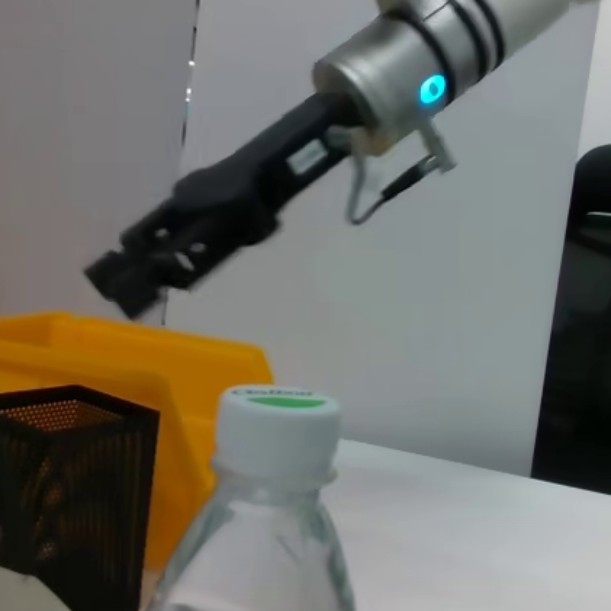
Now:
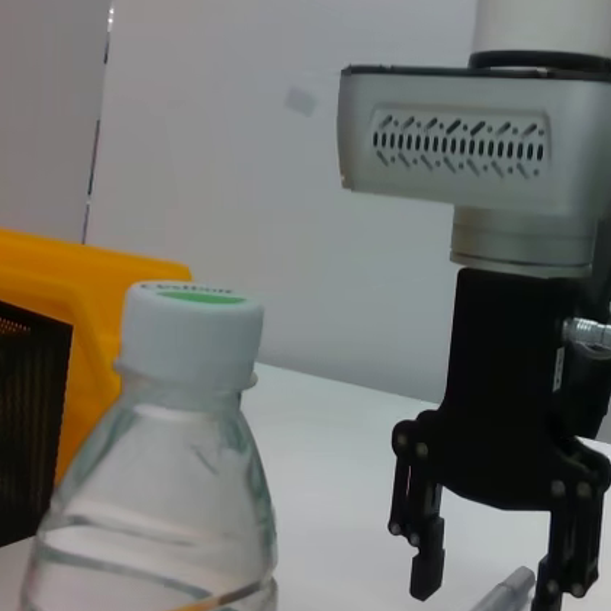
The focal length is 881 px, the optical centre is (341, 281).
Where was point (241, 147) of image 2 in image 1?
[309, 226]
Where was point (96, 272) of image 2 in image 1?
[177, 355]
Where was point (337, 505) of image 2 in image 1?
[416, 580]
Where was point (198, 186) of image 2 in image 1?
[269, 265]
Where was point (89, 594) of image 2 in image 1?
out of view
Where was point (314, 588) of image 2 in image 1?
out of view
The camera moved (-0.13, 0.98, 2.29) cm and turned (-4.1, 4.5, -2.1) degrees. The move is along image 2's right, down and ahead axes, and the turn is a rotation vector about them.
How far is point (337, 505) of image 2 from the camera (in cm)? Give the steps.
Same point in image 1: (416, 580)
Lens distortion: small
Without the rotation = (416, 580) rotated by (4.1, -4.5, 2.1) degrees = (336, 512)
Parallax in y = 512 - 505 = 7 px, too small to triangulate
Estimated depth ~ 54.7 cm
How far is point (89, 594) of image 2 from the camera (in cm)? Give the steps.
Same point in image 1: out of view, so can't triangulate
Estimated depth ~ 18.4 cm
